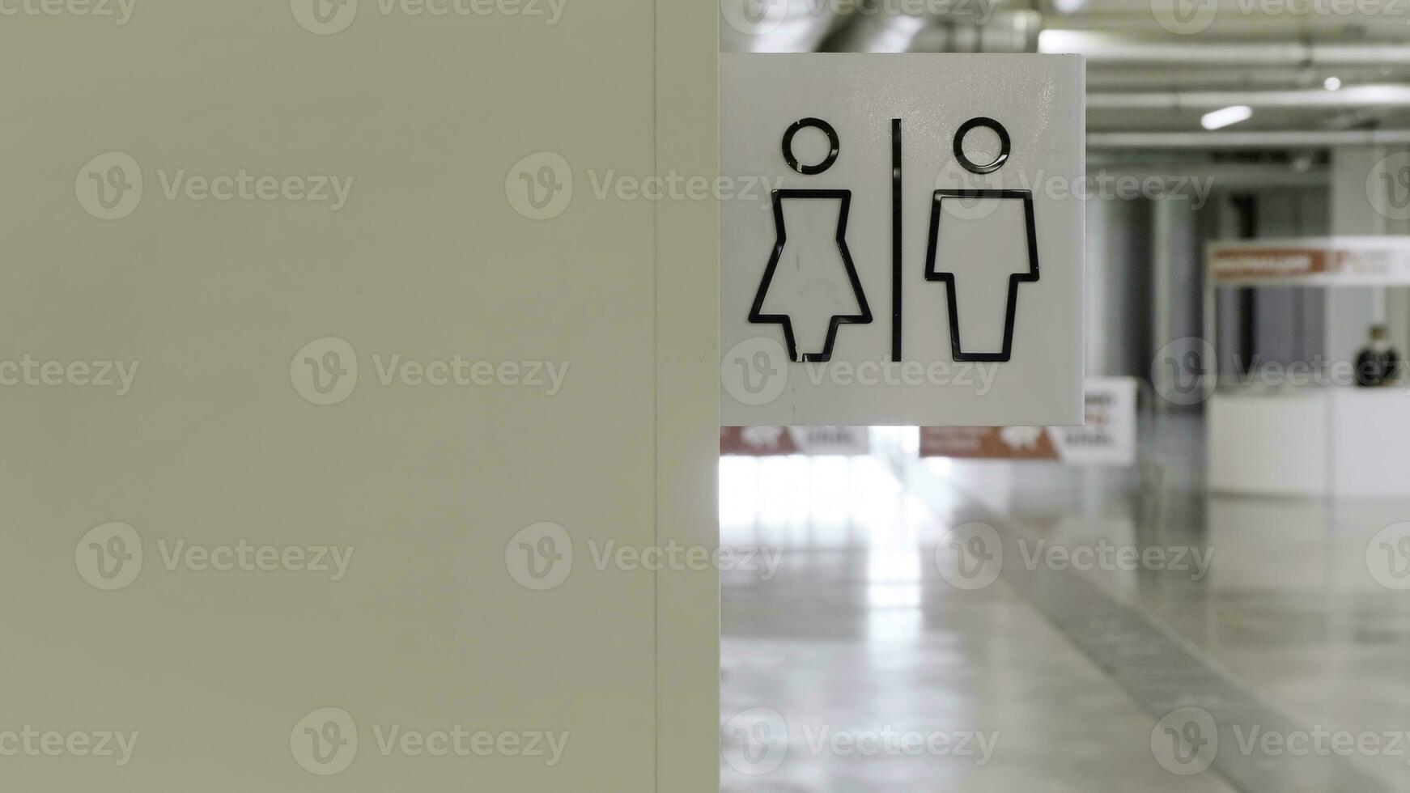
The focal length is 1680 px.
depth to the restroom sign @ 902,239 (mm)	906
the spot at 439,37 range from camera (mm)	810
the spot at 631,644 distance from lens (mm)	808
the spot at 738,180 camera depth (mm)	907
